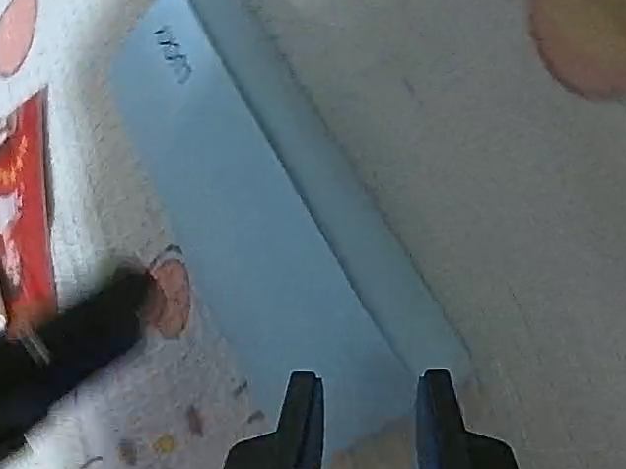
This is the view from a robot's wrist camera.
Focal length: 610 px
the red booklet located at (9, 158)–the light blue case located at (300, 269) distance (inches)	9
the light blue case located at (300, 269) camera range (inches)	7
